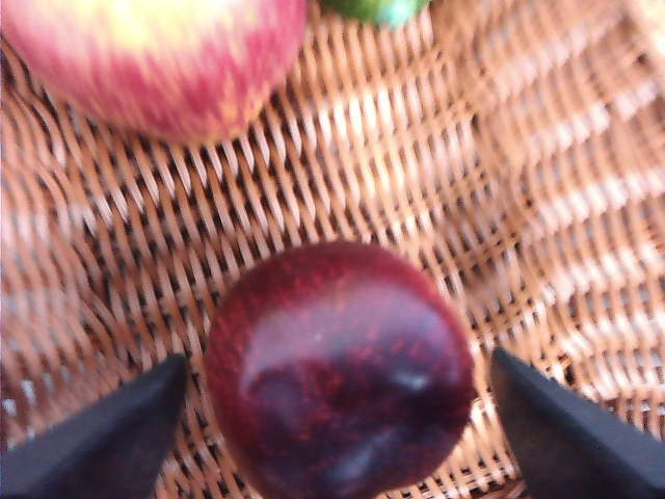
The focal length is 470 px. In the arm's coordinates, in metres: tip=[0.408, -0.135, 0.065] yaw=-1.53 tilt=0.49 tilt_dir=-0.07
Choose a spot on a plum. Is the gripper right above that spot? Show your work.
Plum: at (341, 369)
Spot straight below the gripper: (344, 363)
Offset right in the image: about -0.003 m
Offset up in the image: about 0.002 m
Image right, in the arm's axes = (cos(yaw), sin(yaw)) = (cos(-1.53), sin(-1.53)) = (0.041, -0.999)
Image up, in the arm's axes = (-sin(yaw), cos(yaw)) = (0.999, 0.041)
Move = offset right * image right + offset up * image up = -0.003 * (0.041, -0.999) + 0.002 * (0.999, 0.041) = (0.002, 0.003) m
Goal = tip + move = (0.408, -0.135) + (0.002, 0.003) = (0.410, -0.132) m
Distance to move = sqrt(0.002^2 + 0.003^2) = 0.004 m
Lined up (within 0.02 m)? 0.004 < 0.02, so yes
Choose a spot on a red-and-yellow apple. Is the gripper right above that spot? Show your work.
Red-and-yellow apple: at (155, 62)
Spot straight below the gripper: (344, 363)
Offset right in the image: about -0.039 m
Offset up in the image: about 0.063 m
Image right, in the arm's axes = (cos(yaw), sin(yaw)) = (cos(-1.53), sin(-1.53)) = (0.041, -0.999)
Image up, in the arm's axes = (-sin(yaw), cos(yaw)) = (0.999, 0.041)
Move = offset right * image right + offset up * image up = -0.039 * (0.041, -0.999) + 0.063 * (0.999, 0.041) = (0.061, 0.042) m
Goal = tip + move = (0.408, -0.135) + (0.061, 0.042) = (0.469, -0.093) m
Distance to move = sqrt(0.061^2 + 0.042^2) = 0.074 m
Lined up (within 0.02 m)? 0.074 >= 0.02, so no
